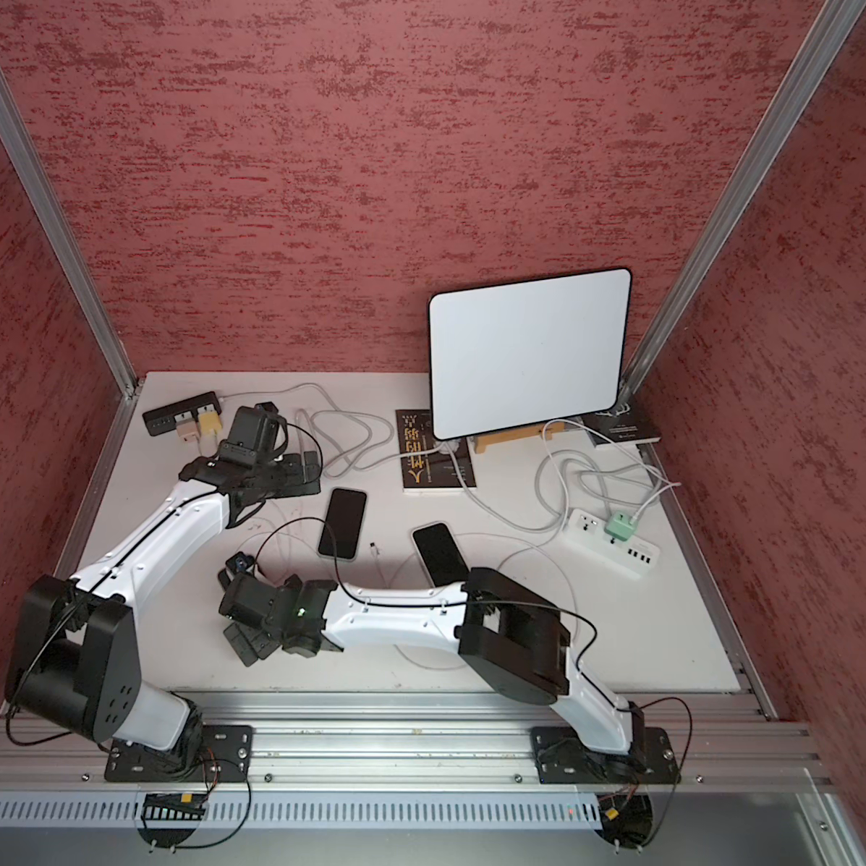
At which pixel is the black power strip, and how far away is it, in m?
(161, 420), 1.115 m
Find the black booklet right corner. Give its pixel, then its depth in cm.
(626, 425), 114.2 cm
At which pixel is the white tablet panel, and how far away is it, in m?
(529, 352), 1.028 m
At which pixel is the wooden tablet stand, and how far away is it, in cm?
(480, 443), 108.7 cm
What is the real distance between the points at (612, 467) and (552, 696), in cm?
69.8
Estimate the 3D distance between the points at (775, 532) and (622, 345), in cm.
42.9
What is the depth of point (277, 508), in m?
1.026
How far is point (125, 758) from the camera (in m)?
0.746
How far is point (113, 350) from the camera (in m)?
1.175
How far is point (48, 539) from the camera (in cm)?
97.0
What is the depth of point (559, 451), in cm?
111.0
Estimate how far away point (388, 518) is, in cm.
99.9
